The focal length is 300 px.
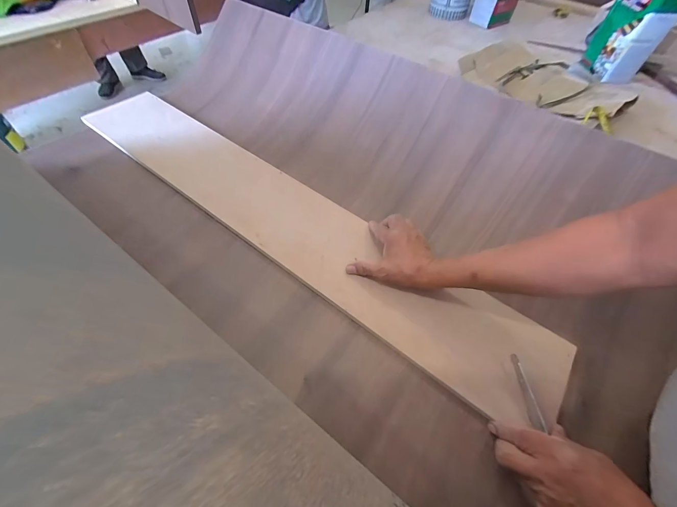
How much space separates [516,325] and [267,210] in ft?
1.51

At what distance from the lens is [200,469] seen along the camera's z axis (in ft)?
0.40

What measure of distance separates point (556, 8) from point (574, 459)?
1.86 metres

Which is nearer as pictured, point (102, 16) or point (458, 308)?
point (458, 308)

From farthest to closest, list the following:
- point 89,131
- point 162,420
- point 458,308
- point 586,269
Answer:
point 89,131 > point 458,308 > point 586,269 > point 162,420

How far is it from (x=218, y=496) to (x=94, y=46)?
1.73 metres

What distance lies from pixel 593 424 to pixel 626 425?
0.158 ft

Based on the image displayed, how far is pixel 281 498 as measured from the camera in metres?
0.13

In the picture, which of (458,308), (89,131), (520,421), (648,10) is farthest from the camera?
(648,10)

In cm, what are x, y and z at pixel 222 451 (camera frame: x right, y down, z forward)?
(-5.1, 8.7, 13.4)

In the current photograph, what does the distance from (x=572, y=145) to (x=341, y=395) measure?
56.6 cm

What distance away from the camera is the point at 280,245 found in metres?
0.53

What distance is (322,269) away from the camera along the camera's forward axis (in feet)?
1.65

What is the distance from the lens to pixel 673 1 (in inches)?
33.16

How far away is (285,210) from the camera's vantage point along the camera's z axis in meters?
0.58

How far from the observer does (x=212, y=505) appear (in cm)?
11.3

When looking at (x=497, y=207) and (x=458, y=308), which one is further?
(x=497, y=207)

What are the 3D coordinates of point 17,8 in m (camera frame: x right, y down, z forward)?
(-1.059, -0.810, 1.003)

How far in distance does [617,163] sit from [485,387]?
0.43 m

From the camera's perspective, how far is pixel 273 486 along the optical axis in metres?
0.13

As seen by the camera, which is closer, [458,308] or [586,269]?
[586,269]

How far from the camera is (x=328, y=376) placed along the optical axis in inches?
16.78

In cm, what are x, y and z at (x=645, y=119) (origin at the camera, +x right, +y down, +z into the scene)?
(90.7, -39.6, 90.1)
